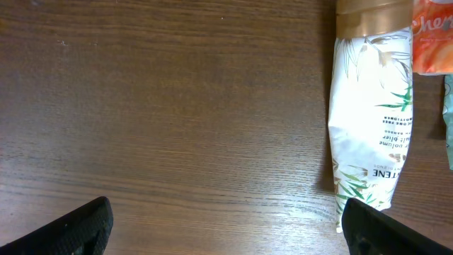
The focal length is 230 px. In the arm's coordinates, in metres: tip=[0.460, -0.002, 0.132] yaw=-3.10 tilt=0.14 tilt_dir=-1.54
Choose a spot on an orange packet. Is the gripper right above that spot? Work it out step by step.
Orange packet: at (439, 20)
Where the gripper would land: (225, 122)
Error right in the image ≈ 0.175 m
Error up in the image ≈ 0.091 m
Image right, in the arm's axes = (cos(yaw), sin(yaw)) = (cos(-3.10), sin(-3.10)) = (-0.999, -0.042)
Image up, in the arm's axes = (-sin(yaw), cos(yaw)) = (0.042, -0.999)
Move = error right × image right + error up × image up = 0.175 × (-0.999, -0.042) + 0.091 × (0.042, -0.999) = (-0.171, -0.098) m
Target = tip + move = (0.460, -0.002) + (-0.171, -0.098) = (0.289, -0.100) m
Distance to move = √((-0.171)² + (-0.098)²) = 0.197 m
Lined up (within 0.02 m)? 0.197 ≥ 0.02, so no
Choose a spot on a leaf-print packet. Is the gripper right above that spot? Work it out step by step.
Leaf-print packet: at (370, 108)
Where the gripper would land: (225, 122)
Error right in the image ≈ 0.116 m
Error up in the image ≈ 0.023 m
Image right, in the arm's axes = (cos(yaw), sin(yaw)) = (cos(-3.10), sin(-3.10)) = (-0.999, -0.042)
Image up, in the arm's axes = (-sin(yaw), cos(yaw)) = (0.042, -0.999)
Move = error right × image right + error up × image up = 0.116 × (-0.999, -0.042) + 0.023 × (0.042, -0.999) = (-0.115, -0.028) m
Target = tip + move = (0.460, -0.002) + (-0.115, -0.028) = (0.345, -0.030) m
Distance to move = √((-0.115)² + (-0.028)²) = 0.118 m
Lined up (within 0.02 m)? 0.118 ≥ 0.02, so no
